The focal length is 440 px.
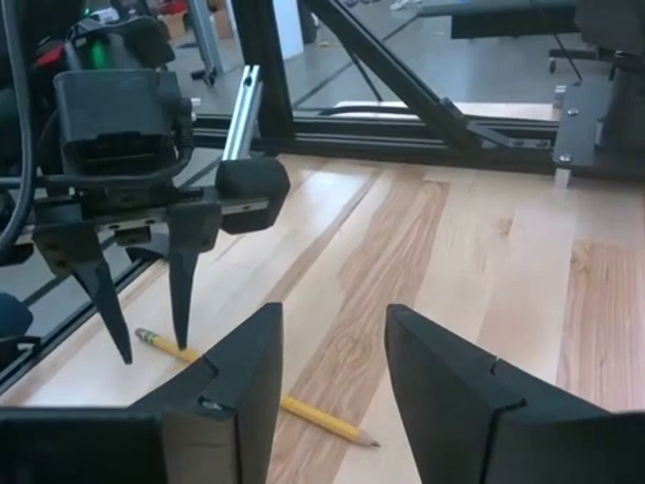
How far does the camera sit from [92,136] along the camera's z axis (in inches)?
7.55

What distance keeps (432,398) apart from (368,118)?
19.40 inches

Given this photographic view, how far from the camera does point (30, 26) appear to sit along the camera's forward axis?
22.9 centimetres

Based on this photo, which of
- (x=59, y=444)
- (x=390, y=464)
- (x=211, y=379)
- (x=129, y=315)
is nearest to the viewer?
(x=59, y=444)

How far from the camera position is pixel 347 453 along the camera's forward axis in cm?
22.3

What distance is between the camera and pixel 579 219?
1.165 feet

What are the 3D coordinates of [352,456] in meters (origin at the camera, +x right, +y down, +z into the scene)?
(0.015, 0.109, 0.222)

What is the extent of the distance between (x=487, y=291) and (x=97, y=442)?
0.986ft

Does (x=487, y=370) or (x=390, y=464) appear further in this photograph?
(x=390, y=464)

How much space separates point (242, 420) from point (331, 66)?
4026 millimetres

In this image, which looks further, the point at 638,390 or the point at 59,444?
the point at 638,390

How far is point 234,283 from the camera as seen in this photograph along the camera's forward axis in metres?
0.347

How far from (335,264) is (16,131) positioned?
0.786 ft

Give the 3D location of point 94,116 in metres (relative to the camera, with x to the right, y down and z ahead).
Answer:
(-0.105, -0.058, 0.194)

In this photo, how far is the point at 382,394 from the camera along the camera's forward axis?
249 mm

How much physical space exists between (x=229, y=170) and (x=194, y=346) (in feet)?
0.413

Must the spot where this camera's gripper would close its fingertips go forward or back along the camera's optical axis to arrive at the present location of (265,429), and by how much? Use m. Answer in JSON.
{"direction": "back", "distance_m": 0.030}

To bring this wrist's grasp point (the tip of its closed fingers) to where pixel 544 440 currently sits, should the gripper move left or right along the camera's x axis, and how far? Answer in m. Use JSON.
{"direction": "right", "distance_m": 0.022}

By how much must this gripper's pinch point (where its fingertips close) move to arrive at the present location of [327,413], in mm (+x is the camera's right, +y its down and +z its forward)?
(-1, 76, 134)

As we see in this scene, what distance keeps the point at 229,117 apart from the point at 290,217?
0.897ft

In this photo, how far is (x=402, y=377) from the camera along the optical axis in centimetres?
9.4

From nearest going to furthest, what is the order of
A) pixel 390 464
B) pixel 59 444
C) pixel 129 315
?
pixel 59 444 < pixel 390 464 < pixel 129 315

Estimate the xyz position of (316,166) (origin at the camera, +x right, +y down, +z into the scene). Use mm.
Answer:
(-8, -86, 497)

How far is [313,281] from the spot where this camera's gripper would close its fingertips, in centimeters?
22.7

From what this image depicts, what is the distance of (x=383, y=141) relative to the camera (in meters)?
0.486

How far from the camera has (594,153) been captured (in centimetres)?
38.9

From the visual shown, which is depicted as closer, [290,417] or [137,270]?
[290,417]
